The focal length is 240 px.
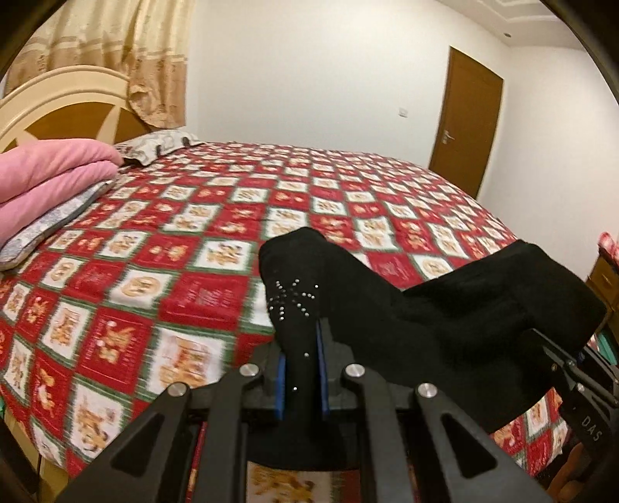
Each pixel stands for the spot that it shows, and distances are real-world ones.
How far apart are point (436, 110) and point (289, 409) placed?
2.811 metres

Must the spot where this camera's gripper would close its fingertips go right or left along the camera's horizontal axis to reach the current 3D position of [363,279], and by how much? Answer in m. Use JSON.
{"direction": "right", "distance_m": 0.045}

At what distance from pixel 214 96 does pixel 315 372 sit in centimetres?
240.9

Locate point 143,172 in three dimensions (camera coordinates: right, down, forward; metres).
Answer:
(-0.570, -0.327, 0.661)

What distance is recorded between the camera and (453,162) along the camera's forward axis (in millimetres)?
2117

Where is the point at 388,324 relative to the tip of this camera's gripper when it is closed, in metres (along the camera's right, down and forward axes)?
(0.061, 0.008, 0.027)

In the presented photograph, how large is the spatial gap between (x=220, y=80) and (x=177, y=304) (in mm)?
2294

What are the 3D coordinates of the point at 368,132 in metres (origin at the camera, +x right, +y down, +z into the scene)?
(0.649, -1.294, 2.005)

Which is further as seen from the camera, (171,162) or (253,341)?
(171,162)

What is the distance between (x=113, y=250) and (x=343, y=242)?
0.409 metres

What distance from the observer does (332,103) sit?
6.027 ft

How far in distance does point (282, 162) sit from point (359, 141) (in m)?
1.591

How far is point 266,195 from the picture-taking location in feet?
1.802

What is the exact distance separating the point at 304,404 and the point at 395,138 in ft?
8.364

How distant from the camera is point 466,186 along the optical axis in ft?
7.463

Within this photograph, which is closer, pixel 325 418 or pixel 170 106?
pixel 325 418

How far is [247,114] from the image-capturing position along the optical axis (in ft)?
6.050

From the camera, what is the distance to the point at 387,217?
53.4 centimetres

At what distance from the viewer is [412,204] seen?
2.085ft

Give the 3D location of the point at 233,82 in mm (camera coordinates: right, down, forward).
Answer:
(-634, -1662, 1639)

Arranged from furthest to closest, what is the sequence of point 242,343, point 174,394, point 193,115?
point 193,115, point 242,343, point 174,394

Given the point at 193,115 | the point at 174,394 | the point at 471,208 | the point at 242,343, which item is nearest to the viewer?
the point at 174,394

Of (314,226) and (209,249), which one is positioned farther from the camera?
(314,226)

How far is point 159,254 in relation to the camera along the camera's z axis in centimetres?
31.7

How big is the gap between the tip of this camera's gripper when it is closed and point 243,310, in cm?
14.2

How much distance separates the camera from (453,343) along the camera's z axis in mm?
151

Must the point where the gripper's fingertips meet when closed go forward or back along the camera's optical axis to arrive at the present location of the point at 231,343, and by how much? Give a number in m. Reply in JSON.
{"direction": "forward", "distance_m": 0.090}
